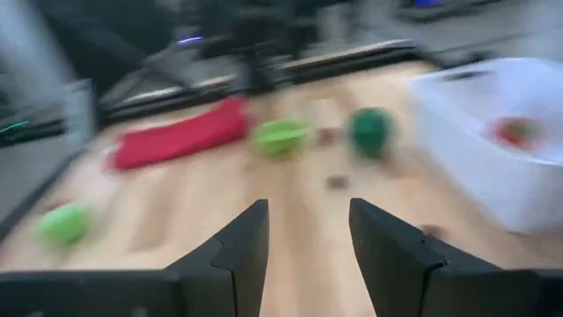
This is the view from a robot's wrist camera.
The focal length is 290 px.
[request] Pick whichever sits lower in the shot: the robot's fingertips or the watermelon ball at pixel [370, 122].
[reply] In the shot, the robot's fingertips appear lower than the watermelon ball at pixel [370, 122].
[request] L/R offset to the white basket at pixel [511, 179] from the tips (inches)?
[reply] For the white basket at pixel [511, 179]: 7 inches to the right.
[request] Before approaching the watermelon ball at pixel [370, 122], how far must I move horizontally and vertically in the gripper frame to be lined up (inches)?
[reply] To center the watermelon ball at pixel [370, 122] on the tool axis, the gripper moves 4 inches to the right and 1 inch down.
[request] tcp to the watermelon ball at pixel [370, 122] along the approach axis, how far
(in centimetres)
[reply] About 25 centimetres.
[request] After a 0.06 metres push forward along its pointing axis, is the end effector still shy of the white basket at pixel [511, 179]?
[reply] Yes.
